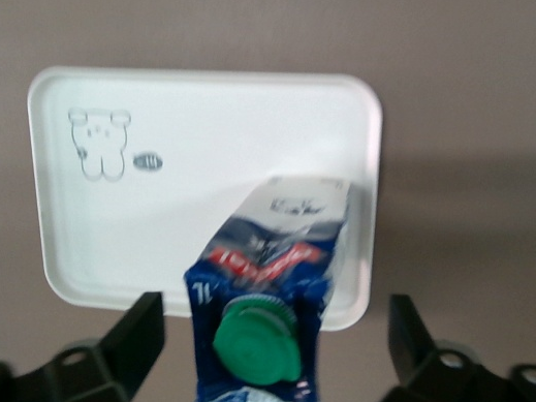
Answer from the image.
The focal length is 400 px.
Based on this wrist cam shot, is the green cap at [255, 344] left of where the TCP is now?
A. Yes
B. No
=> A. Yes
